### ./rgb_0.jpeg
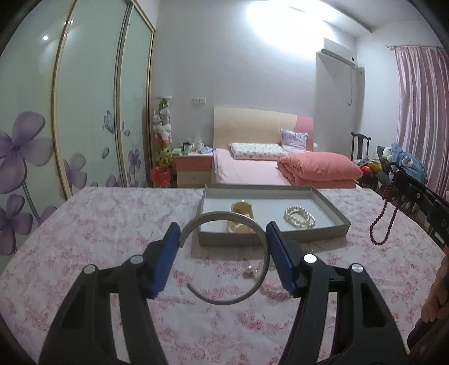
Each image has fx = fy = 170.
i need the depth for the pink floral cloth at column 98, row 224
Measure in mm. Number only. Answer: 307
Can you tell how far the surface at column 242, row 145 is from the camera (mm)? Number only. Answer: 2048
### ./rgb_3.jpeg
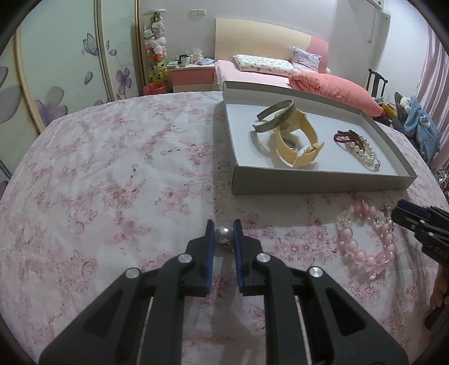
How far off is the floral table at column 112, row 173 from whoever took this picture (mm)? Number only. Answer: 156
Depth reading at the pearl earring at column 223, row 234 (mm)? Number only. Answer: 115
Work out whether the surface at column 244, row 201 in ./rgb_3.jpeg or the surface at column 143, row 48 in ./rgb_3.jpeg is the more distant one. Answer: surface at column 143, row 48 in ./rgb_3.jpeg
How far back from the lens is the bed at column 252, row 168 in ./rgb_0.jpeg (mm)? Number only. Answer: 1642
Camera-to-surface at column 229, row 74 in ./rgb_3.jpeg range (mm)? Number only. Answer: 1275
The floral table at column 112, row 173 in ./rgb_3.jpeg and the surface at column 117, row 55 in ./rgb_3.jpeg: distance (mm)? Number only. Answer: 1583
